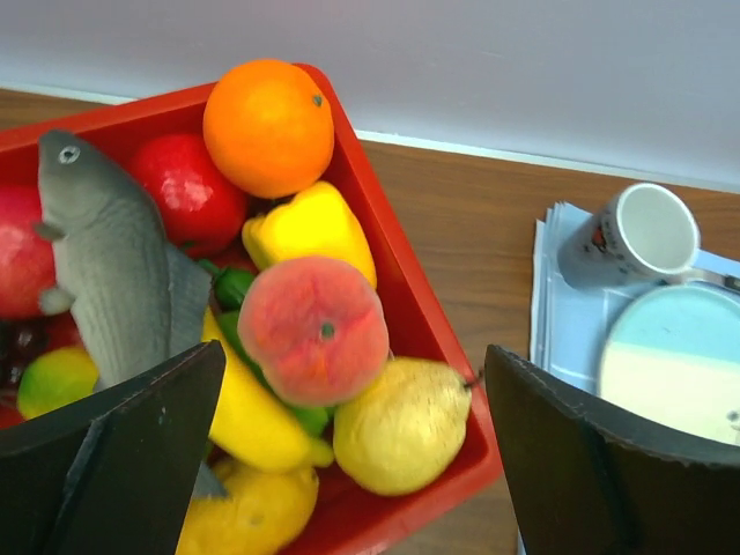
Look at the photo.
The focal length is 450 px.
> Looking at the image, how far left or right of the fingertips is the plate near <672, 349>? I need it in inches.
Roughly 10.5 inches to the right.
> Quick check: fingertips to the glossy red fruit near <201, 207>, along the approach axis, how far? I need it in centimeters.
That'd be 13.1 centimeters.
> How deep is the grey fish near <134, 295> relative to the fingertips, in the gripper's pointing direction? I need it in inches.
Something like 2.5 inches.
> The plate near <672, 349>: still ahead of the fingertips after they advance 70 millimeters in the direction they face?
Yep.
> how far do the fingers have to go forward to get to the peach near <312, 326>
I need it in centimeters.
Still 4.8 centimeters.
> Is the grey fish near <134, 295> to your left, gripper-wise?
Yep.
